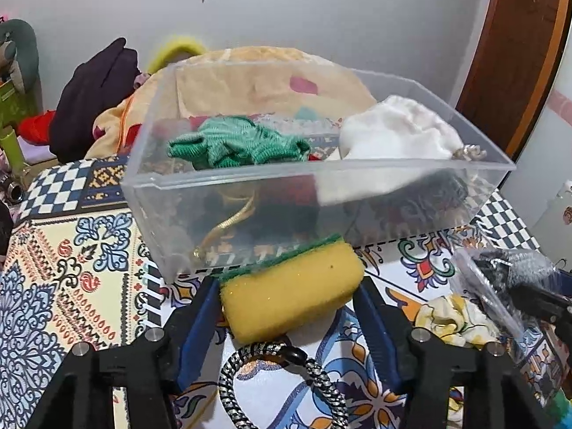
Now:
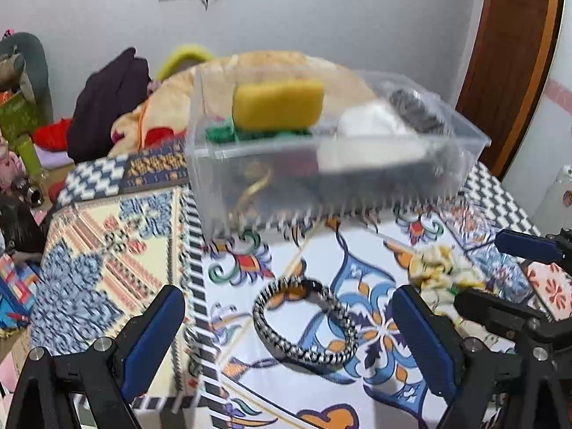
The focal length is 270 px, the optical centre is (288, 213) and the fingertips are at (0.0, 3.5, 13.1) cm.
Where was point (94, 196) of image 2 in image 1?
[51, 211]
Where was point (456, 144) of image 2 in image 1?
[476, 170]
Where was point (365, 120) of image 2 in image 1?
[369, 135]
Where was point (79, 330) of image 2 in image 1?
[32, 376]
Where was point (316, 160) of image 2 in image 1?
[313, 187]
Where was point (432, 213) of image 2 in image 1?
[442, 249]
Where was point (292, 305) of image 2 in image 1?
[269, 373]
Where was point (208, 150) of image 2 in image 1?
[156, 179]
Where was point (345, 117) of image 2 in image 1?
[345, 128]
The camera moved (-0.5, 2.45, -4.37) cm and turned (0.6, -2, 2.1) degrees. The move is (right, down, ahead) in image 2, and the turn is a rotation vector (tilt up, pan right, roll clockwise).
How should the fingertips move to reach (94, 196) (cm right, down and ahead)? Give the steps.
Same point in image 1: (51, 211)
Lens distortion: too large to triangulate
Estimated depth ~ 21.2 cm
Right of the camera ~ -19.0 cm
Down from the camera ~ -1.7 cm
Offset = (right, down, depth) - fingertips = (-19.0, -1.7, 21.2) - (0.0, 3.5, 13.1) = (-19.0, -5.2, 8.1) cm
If I closed now, would that point be between the fingertips? no
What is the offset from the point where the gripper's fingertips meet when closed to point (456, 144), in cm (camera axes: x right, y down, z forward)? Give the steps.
Same point in image 1: (476, 170)
Lens distortion: too large to triangulate
Estimated depth ~ 18.4 cm
Right of the camera ~ 13.7 cm
Down from the camera ~ -5.6 cm
Offset = (right, down, depth) - fingertips = (13.7, -5.6, 18.4) - (0.0, 3.5, 13.1) = (13.7, -9.1, 5.3) cm
If I closed now, would that point be between the fingertips? no
